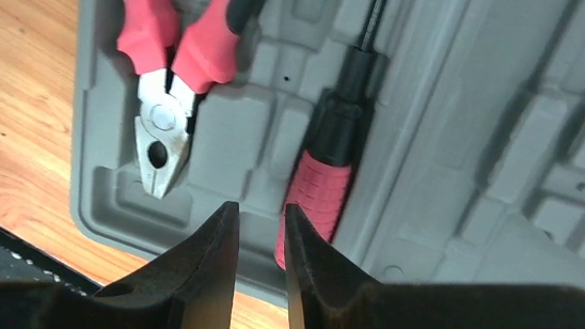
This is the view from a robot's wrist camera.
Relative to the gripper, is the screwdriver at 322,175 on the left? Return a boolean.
False

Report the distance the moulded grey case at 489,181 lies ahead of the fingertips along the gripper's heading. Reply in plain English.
11mm ahead.

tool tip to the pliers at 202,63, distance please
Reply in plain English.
It measures 58mm.

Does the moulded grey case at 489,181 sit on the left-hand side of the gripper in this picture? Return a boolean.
False

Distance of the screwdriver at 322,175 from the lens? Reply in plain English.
That's 155mm.

